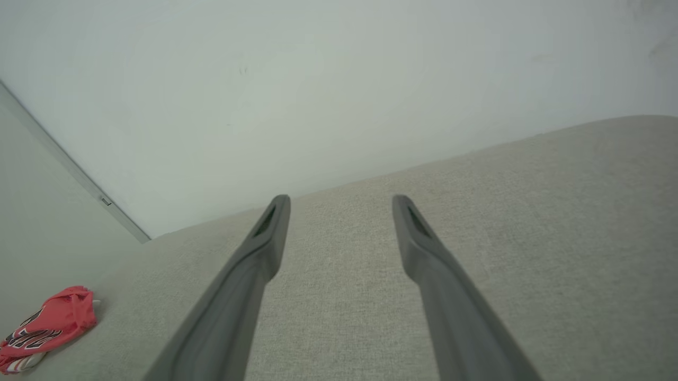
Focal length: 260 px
For this image, determine the depth of the spot at pixel (494, 71). Answer in cm.
around 47.4 cm
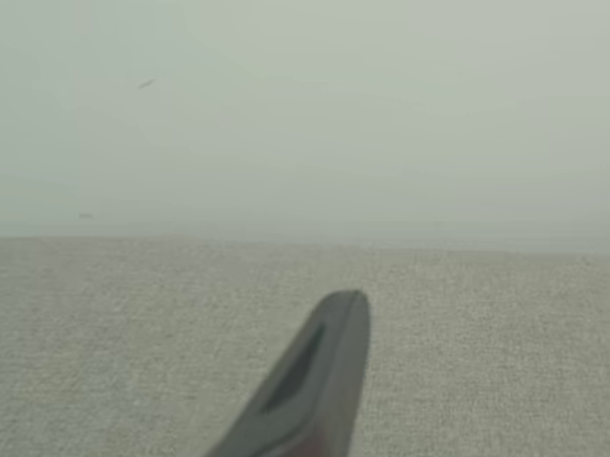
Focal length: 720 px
For this image, determine the depth of the spot at pixel (184, 97). Answer in cm.
around 57.9 cm
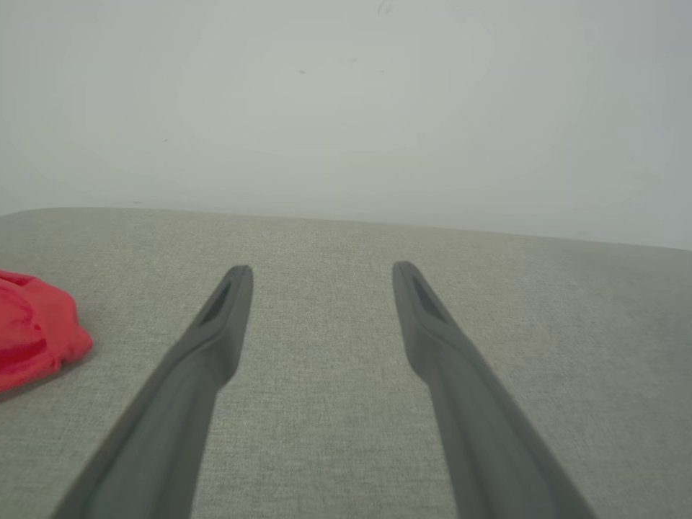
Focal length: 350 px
For this image, determine the depth of the spot at pixel (629, 456). Answer in cm.
around 21.5 cm
